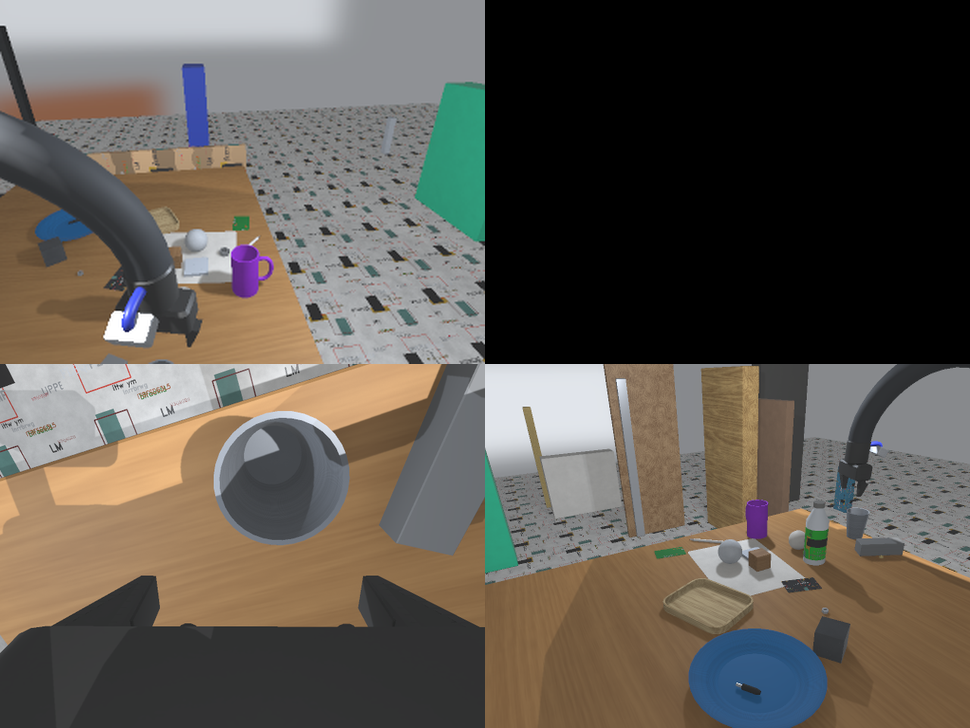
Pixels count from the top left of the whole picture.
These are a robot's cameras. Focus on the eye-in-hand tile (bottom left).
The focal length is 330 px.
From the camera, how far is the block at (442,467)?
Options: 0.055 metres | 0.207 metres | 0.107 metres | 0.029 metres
0.207 metres
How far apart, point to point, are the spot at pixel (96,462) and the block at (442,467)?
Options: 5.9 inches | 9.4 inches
9.4 inches
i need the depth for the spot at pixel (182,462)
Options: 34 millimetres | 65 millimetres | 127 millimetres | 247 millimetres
247 millimetres
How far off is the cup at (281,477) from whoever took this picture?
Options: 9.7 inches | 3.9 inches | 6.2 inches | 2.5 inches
9.7 inches
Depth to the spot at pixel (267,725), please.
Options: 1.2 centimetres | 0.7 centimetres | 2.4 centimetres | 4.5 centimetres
4.5 centimetres
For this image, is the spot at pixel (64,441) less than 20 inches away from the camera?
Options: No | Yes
No
